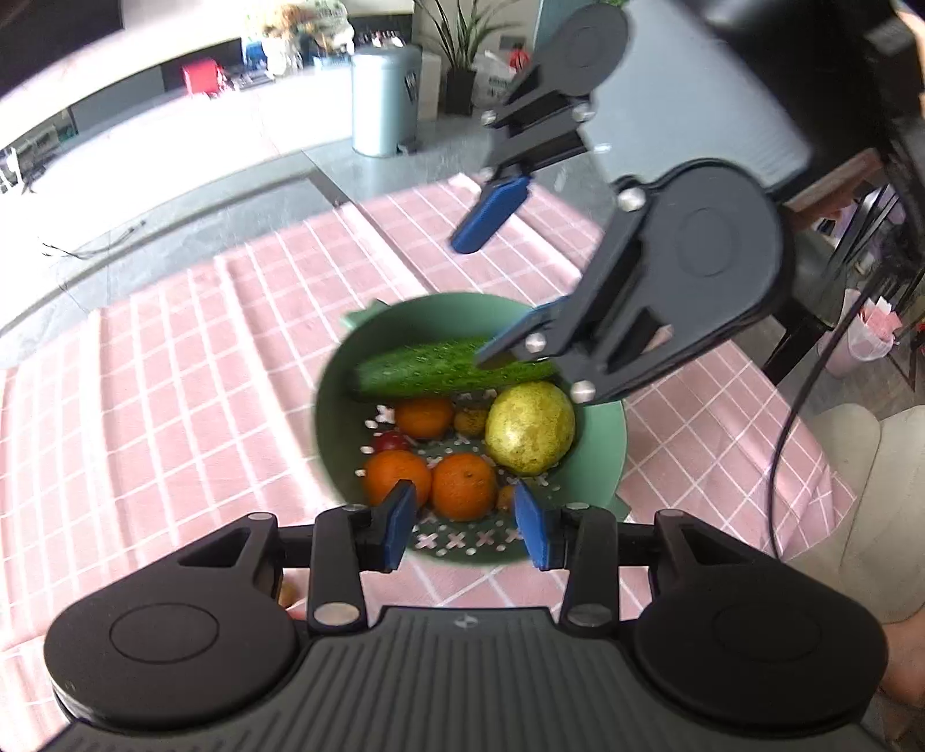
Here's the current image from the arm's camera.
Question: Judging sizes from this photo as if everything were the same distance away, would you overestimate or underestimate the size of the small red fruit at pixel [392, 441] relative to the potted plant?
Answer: overestimate

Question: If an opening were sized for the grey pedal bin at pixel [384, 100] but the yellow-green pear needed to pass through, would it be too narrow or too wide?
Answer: too wide

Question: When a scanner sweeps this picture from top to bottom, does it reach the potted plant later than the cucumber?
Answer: no

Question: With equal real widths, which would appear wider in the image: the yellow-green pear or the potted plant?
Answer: the yellow-green pear

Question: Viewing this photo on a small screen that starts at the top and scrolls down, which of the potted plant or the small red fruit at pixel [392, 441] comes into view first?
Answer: the potted plant

